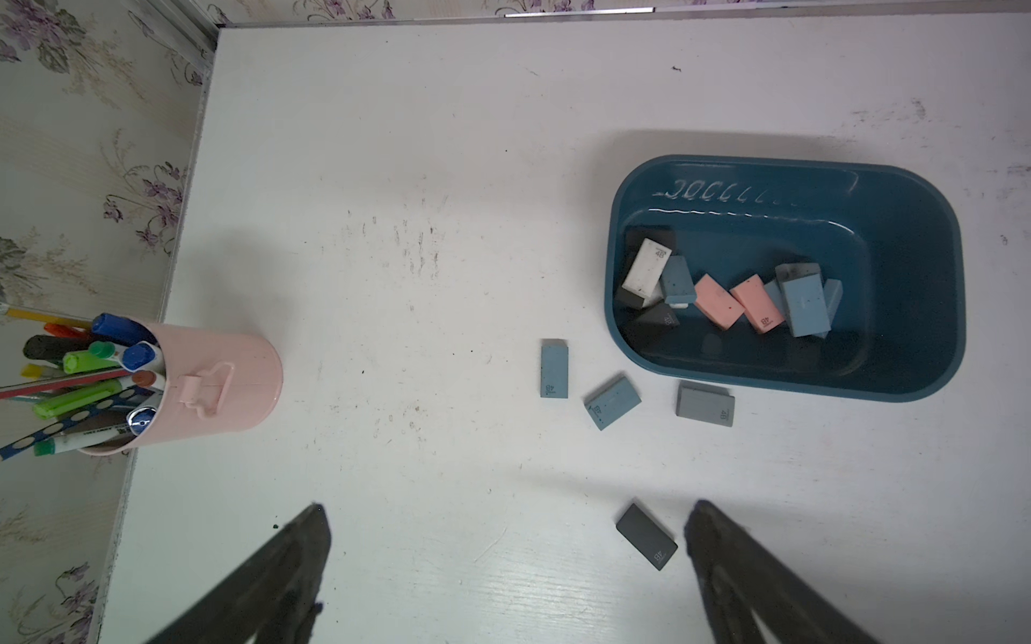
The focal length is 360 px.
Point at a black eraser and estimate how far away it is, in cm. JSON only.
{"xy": [635, 524], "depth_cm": 30.6}
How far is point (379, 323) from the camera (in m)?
0.365
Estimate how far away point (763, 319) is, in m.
0.314
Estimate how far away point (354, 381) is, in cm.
35.9
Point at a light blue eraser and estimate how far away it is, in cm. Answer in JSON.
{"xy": [617, 399], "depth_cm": 32.0}
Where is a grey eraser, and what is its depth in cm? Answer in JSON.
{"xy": [699, 405], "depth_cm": 31.3}
